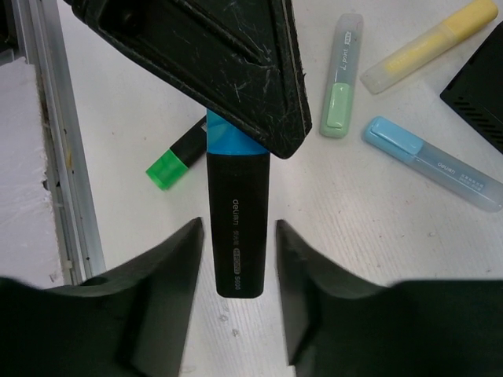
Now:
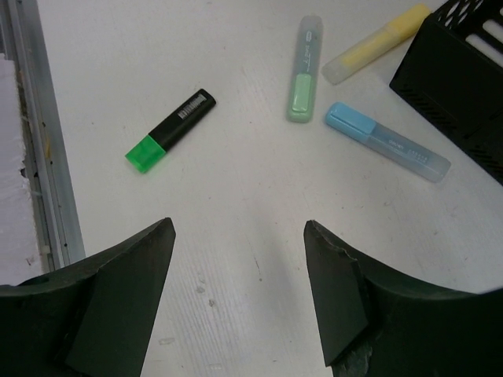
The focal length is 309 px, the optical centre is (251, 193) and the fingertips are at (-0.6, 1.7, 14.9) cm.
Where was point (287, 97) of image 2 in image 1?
[320, 108]
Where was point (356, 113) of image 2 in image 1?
[400, 130]
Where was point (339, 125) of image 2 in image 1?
[379, 142]
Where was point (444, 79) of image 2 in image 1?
out of view
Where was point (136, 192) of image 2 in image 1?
[157, 209]
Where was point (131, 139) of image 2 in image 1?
[152, 153]
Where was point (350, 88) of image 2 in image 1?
[393, 98]
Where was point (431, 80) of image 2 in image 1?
[495, 95]
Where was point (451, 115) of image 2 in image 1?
out of view
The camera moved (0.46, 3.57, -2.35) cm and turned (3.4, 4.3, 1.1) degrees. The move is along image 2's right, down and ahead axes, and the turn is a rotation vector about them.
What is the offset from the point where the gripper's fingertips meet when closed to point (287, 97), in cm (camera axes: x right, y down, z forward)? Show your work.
Same point in image 1: (320, 108)
Lens distortion: small
Corrected for the turn = (320, 108) rotated by (-3.4, -4.3, -1.1) degrees = (294, 127)
Shift in y = 127 - 97 = 30 px
Pixels from centre = 127 - 193 = -66 px
Depth = (focal length * move down - pixels from centre * move ahead) / shift = (309 * 3.57 - (-66) * (-2.35)) / 30 = (1103.13 - 155.1) / 30 = 948.03 / 30 = 31.6 cm
Right of the camera = (x - centre x) * depth / focal length = (287 - 251) * 31.6 / 309 = 3.7 cm
Down from the camera = (y - centre y) * depth / focal length = (97 - 193) * 31.6 / 309 = -9.8 cm
From the fingertips = (right, down, depth) - fingertips = (3.7, -9.8, 31.6) - (-0.6, 1.7, 14.9) = (4.3, -11.5, 16.7) cm
Is that point where the fingertips would close? no
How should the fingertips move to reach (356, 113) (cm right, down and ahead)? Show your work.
Same point in image 1: (400, 130)
Lens distortion: small
Corrected for the turn = (400, 130) rotated by (-3.4, -4.3, -1.1) degrees = (370, 148)
Shift in y = 148 - 113 = 35 px
Pixels from centre = 148 - 193 = -45 px
Depth = (focal length * move down - pixels from centre * move ahead) / shift = (309 * 3.57 - (-45) * (-2.35)) / 35 = (1103.13 - 105.75) / 35 = 997.38 / 35 = 28.5 cm
Right of the camera = (x - centre x) * depth / focal length = (356 - 251) * 28.5 / 309 = 9.7 cm
Down from the camera = (y - centre y) * depth / focal length = (113 - 193) * 28.5 / 309 = -7.4 cm
From the fingertips = (right, down, depth) - fingertips = (9.7, -7.4, 28.5) - (-0.6, 1.7, 14.9) = (10.3, -9.1, 13.6) cm
Is that point where the fingertips would close? no
